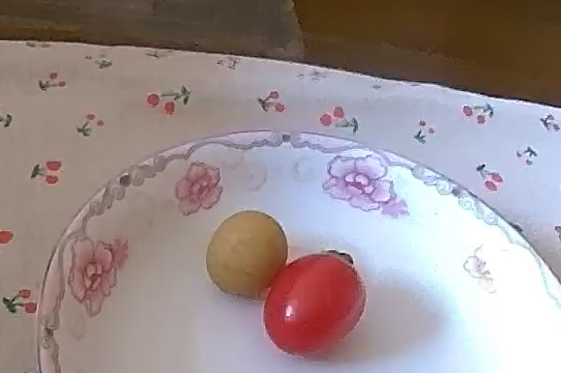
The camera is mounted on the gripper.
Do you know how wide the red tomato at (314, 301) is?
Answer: 3.4 centimetres or so.
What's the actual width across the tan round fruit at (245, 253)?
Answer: Maybe 2.5 centimetres.
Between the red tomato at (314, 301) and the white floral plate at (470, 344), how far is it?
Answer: Estimated: 7.1 centimetres.
